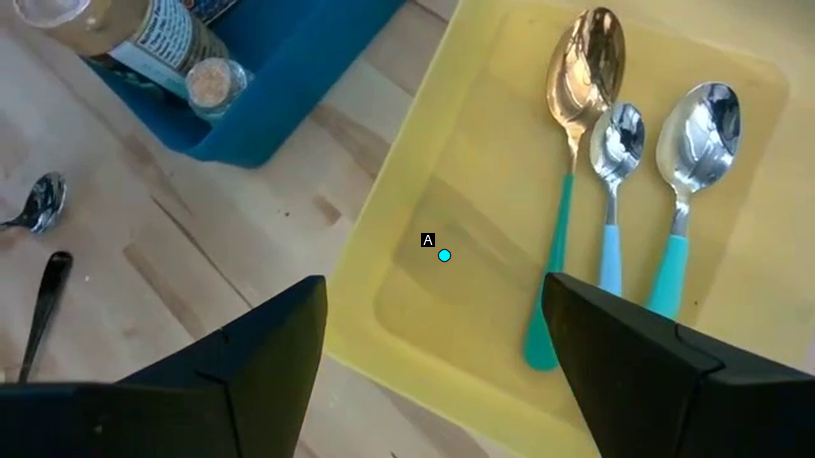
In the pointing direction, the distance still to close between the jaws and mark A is 5.4 inches.
